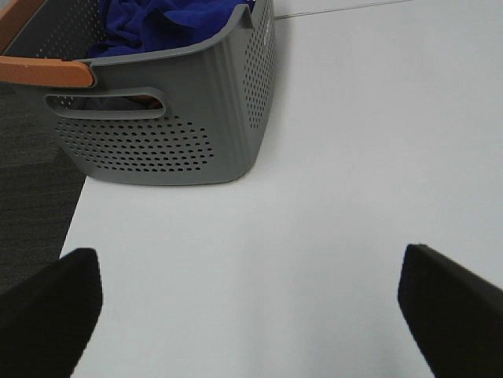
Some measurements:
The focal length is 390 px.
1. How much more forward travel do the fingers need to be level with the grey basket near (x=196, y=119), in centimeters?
27
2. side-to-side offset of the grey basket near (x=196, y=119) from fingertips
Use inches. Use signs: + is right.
-2
